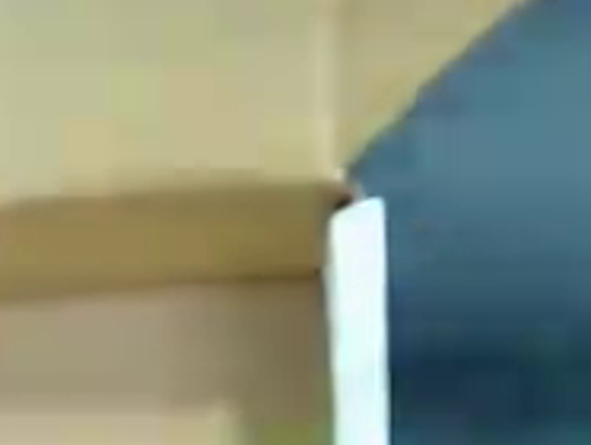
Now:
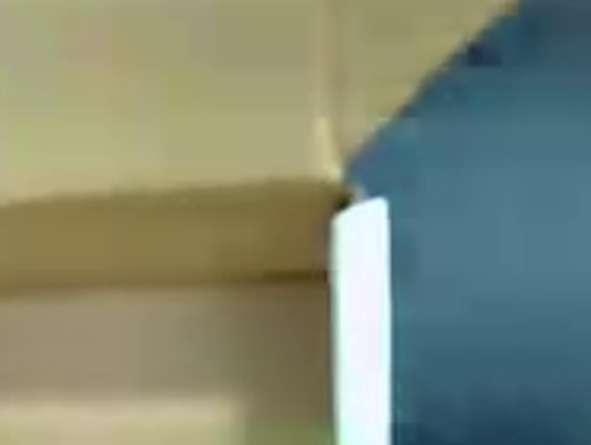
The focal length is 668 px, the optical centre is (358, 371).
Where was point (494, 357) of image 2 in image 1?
[491, 351]
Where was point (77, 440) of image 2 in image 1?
[79, 434]
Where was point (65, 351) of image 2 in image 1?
[66, 346]
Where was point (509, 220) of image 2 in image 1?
[506, 217]
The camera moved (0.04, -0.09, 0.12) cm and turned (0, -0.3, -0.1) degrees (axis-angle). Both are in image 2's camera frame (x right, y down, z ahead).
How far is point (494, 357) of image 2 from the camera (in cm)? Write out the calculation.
In image 1: (491, 351)
Lens distortion: small
Without the rotation = (491, 351) rotated by (0, 0.3, 0.1) degrees = (495, 351)
Disparity in y = 351 − 357 = -6 px, too small to triangulate
Estimated depth ≈ 10.7 cm
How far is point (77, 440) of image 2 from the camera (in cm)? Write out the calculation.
In image 1: (79, 434)
Lens distortion: too large to triangulate
Estimated depth ≈ 10.4 cm
